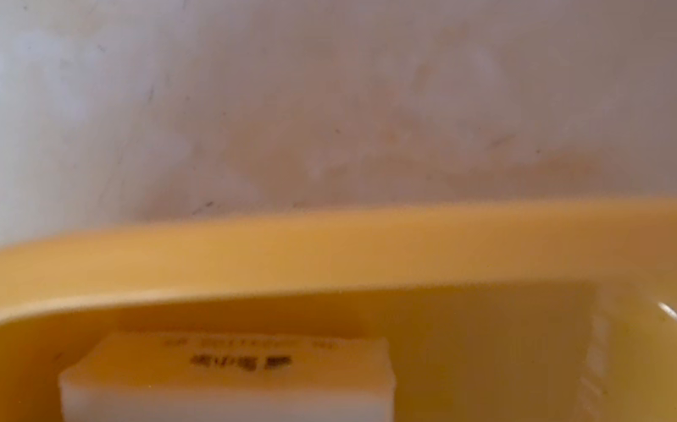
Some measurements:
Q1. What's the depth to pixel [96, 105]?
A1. approx. 0.106 m

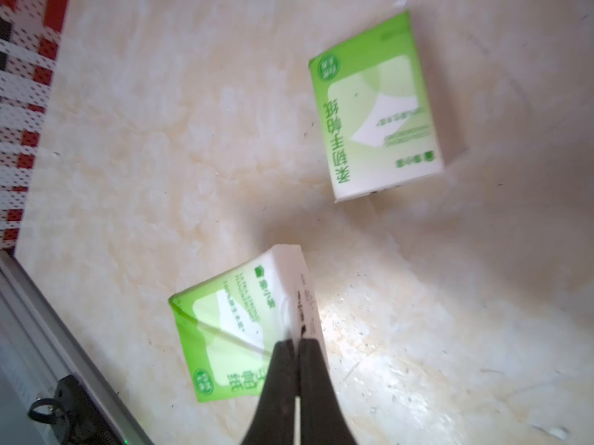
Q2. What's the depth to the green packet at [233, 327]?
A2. approx. 0.107 m

